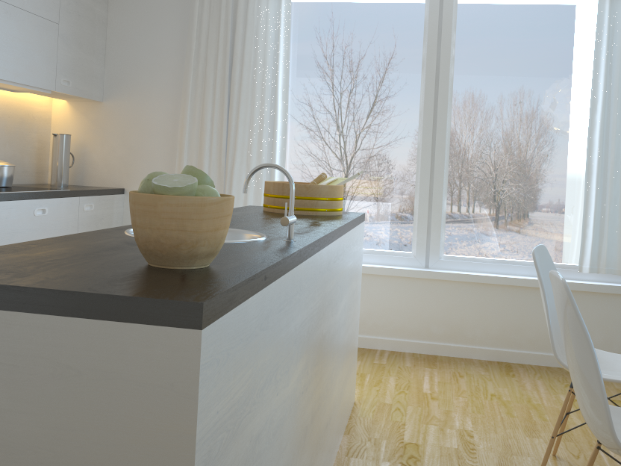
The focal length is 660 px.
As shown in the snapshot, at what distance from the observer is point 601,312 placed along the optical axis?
415 cm

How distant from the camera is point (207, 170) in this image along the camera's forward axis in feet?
14.6

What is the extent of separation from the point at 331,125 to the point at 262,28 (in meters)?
0.80

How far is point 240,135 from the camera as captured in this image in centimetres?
436

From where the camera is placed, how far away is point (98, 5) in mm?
4446

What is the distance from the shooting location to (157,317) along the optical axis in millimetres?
994

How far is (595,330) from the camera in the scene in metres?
4.16

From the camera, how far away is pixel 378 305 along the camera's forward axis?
4.40 m

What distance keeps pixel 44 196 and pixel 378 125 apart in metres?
2.12

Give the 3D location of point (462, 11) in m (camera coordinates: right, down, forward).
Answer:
(1.00, -1.45, 4.22)

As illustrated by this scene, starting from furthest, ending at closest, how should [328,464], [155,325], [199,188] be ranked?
[328,464], [199,188], [155,325]

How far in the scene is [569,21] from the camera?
13.5 ft

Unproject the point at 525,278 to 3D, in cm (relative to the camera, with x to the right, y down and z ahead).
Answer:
(135, 28, 418)

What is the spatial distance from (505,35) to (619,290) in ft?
5.73

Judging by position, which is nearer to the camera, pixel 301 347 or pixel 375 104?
pixel 301 347

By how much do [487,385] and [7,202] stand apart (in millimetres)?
2757

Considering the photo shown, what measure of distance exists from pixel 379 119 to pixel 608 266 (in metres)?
1.69

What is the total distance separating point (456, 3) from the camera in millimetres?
4212

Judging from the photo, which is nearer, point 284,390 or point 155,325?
point 155,325

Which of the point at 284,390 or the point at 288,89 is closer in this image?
the point at 284,390

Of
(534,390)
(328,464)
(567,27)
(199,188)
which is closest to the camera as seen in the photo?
(199,188)

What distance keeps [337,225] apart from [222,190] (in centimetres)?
208

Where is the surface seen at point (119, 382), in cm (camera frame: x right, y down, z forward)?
(-28, 22, 101)
